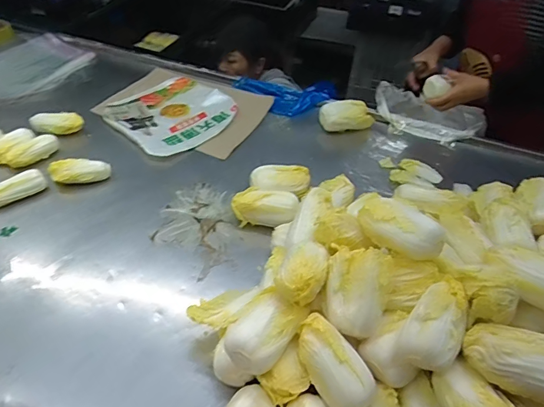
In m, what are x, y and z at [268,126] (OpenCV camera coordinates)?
(-0.011, -0.213, 1.140)

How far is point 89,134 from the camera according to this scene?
1045 mm

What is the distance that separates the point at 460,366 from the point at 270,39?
128.9 cm

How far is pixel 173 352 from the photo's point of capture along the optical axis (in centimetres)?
65.3

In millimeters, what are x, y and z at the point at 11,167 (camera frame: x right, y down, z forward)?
(-590, -81, 931)

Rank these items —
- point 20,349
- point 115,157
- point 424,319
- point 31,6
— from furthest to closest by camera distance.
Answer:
point 31,6, point 115,157, point 20,349, point 424,319

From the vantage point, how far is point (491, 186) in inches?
36.16

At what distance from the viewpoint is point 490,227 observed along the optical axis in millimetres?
771

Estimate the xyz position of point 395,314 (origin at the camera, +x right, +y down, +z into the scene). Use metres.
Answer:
(0.184, 0.166, 0.611)

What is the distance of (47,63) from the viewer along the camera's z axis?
1309mm

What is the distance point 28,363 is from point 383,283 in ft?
1.801

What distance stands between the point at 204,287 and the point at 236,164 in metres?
0.378

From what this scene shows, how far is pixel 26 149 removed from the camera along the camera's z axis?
37.51 inches

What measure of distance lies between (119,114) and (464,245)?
2.941 feet

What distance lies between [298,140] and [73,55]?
2.674ft

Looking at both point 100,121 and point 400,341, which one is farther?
point 100,121

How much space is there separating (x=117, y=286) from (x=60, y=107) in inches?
25.43

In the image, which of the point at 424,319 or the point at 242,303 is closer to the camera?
the point at 424,319

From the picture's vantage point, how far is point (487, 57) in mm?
1134

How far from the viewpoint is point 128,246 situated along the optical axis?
810 millimetres

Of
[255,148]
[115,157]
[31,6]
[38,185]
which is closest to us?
[38,185]

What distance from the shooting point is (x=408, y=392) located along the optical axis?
0.579 meters
